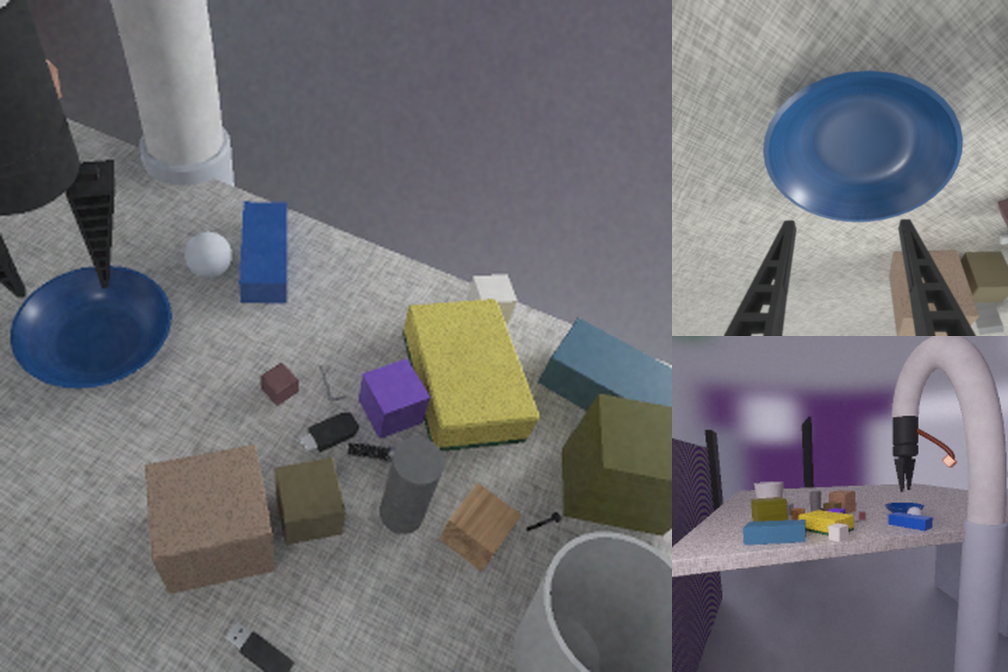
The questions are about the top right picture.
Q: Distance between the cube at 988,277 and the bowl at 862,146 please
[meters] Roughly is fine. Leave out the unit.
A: 0.20
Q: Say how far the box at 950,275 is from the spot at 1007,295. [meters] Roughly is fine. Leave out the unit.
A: 0.07
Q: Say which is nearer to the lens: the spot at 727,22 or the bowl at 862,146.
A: spot at 727,22
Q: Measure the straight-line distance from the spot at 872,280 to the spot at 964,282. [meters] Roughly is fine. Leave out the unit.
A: 0.12
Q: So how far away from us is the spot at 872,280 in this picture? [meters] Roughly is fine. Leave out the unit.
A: 0.34
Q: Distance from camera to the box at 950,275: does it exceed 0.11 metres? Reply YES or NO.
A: YES
